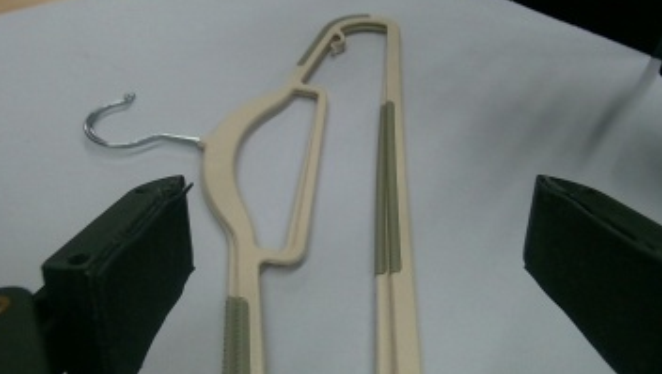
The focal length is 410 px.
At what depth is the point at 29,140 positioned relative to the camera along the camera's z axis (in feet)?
0.810

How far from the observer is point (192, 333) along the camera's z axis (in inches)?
7.36

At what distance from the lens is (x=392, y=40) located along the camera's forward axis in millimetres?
383

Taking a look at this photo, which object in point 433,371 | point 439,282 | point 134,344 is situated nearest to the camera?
point 134,344

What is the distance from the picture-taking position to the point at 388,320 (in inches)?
8.00

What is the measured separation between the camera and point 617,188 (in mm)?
293

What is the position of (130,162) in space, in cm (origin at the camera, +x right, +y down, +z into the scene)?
(-12.4, -1.5, 24.7)

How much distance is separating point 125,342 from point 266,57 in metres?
0.310

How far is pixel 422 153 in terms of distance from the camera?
0.952 ft

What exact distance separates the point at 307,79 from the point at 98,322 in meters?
0.291

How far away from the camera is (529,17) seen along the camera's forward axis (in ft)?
1.543

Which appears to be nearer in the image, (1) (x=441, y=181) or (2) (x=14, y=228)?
(2) (x=14, y=228)

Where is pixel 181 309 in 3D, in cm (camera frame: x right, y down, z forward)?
(-7.1, 5.8, 19.3)

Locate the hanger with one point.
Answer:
(241,153)

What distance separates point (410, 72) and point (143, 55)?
0.225m

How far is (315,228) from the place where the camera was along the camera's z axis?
0.773 feet

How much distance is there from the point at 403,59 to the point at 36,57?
0.989 feet

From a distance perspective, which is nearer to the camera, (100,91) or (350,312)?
(350,312)
